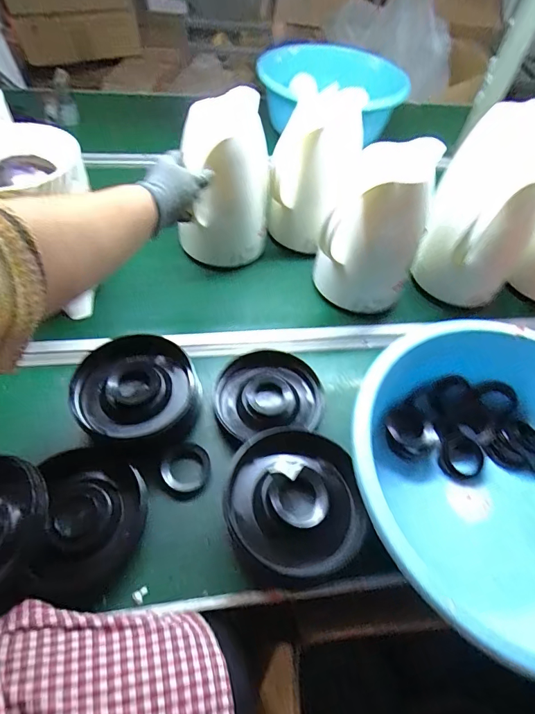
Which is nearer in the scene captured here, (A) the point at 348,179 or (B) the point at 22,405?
(B) the point at 22,405

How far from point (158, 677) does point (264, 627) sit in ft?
0.76

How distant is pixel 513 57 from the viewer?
870mm

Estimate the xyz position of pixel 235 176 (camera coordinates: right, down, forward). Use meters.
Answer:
(-0.050, -0.278, 0.608)

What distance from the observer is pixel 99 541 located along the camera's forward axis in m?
0.45

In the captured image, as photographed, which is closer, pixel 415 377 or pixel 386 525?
pixel 386 525

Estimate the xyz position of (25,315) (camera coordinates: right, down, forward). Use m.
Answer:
(-0.207, -0.035, 0.339)

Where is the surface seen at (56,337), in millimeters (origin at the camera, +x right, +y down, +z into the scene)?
(-325, -30, 607)

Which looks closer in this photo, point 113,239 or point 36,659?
point 36,659

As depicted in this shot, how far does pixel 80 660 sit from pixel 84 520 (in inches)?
5.61

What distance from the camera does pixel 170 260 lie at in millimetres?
702

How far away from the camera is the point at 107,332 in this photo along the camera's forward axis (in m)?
0.62

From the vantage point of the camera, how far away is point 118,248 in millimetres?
449

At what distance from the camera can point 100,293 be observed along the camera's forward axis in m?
0.64

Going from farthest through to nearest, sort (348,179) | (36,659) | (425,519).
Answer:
(348,179), (425,519), (36,659)

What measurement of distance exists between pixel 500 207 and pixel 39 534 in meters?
0.72

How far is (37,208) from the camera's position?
0.38 metres

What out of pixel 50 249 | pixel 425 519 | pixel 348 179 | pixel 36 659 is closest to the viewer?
pixel 36 659

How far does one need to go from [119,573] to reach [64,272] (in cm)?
34.5

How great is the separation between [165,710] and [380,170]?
2.358 ft

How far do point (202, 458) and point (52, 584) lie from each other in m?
0.20

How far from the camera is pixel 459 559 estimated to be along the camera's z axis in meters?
0.49

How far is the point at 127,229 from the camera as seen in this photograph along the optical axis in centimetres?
43.2
